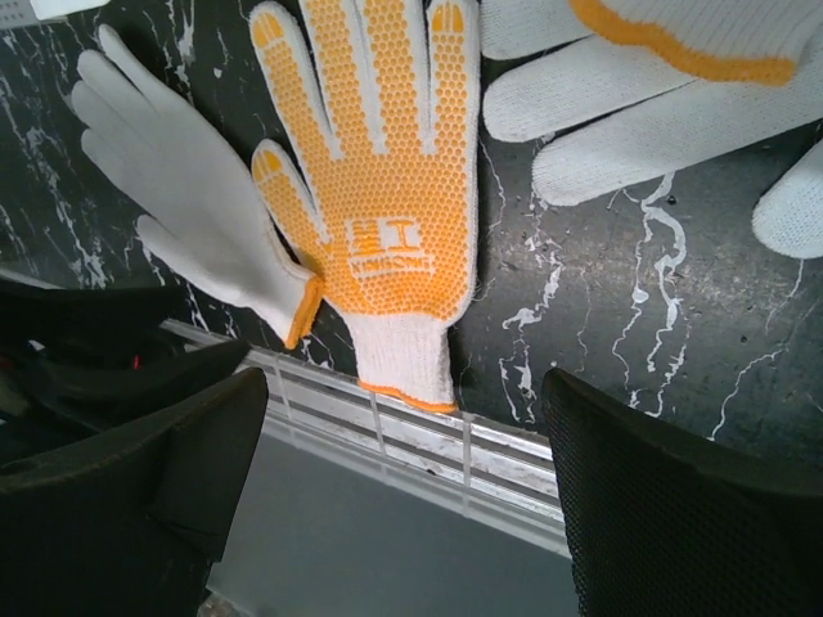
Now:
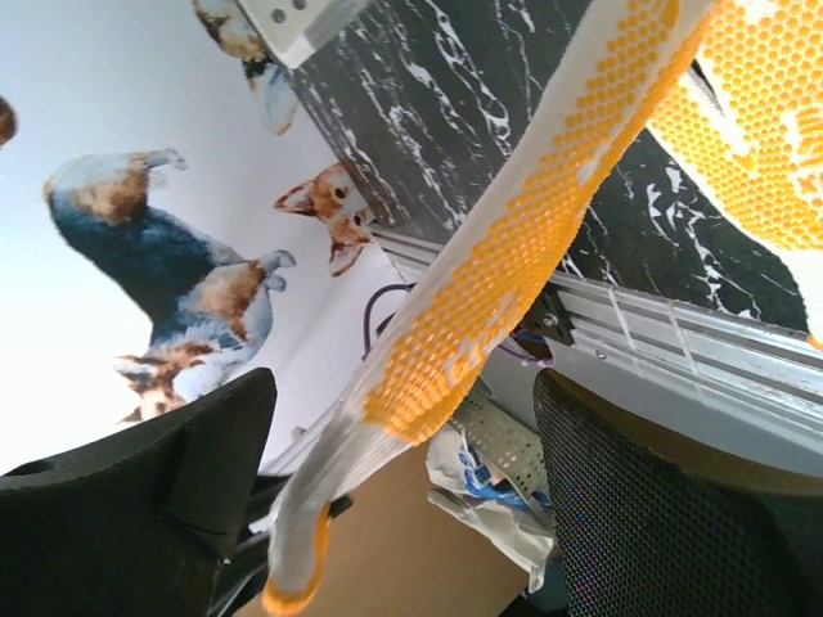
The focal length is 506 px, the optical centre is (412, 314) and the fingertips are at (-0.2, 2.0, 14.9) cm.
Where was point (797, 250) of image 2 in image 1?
[351, 313]
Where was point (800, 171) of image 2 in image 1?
[353, 258]
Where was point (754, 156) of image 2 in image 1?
[331, 244]
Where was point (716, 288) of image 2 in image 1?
[308, 343]
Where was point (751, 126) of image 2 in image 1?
[330, 224]
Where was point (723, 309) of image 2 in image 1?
[311, 360]
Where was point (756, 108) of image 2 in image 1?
[333, 213]
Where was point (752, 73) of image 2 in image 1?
[332, 191]
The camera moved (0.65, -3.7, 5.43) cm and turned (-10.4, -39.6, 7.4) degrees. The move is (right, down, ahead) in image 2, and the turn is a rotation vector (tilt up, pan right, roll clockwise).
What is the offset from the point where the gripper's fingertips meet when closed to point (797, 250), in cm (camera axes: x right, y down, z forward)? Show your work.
Same point in image 1: (351, 313)
Lens distortion: too large to triangulate
Estimated depth ≈ 20.3 cm
Right of the camera ≈ 15.7 cm
Down from the camera ≈ -2.6 cm
From the fingertips = (right, down, depth) − fingertips = (15.7, -2.6, 20.3) − (-0.2, 2.0, 14.9) = (15.9, -4.6, 5.4) cm
Would closing now pinch that exact spot? no
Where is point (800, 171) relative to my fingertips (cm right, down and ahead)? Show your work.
Same point in image 1: (353, 258)
Lens distortion: too large to triangulate
Estimated depth ≈ 17.9 cm
Right of the camera ≈ 13.9 cm
Down from the camera ≈ -5.1 cm
From the fingertips = (right, down, depth) − fingertips = (13.9, -5.1, 17.9) − (-0.2, 2.0, 14.9) = (14.1, -7.1, 3.0) cm
Would closing now pinch that exact spot? no
